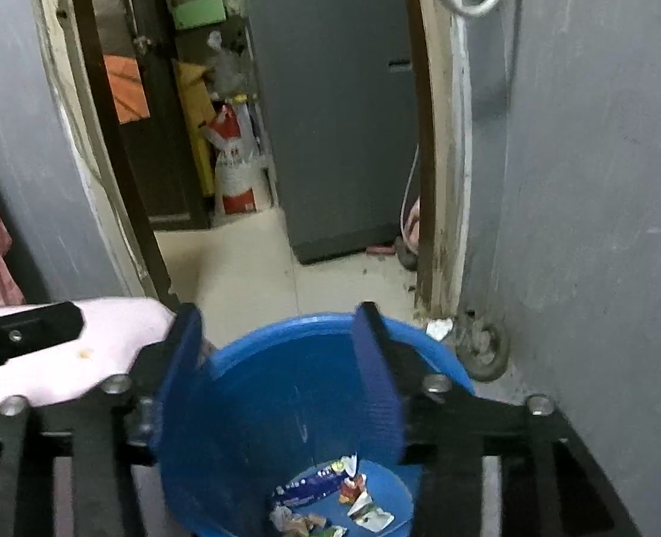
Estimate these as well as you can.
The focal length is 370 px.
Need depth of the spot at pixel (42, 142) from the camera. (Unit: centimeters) about 51.0 cm
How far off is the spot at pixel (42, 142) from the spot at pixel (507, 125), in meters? about 0.922 m
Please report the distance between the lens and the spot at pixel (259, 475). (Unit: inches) about 17.1 in
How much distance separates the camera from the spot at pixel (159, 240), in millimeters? about 1475 mm
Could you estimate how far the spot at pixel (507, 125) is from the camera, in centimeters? about 63.3 cm
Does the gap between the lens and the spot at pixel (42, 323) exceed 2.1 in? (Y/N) Y
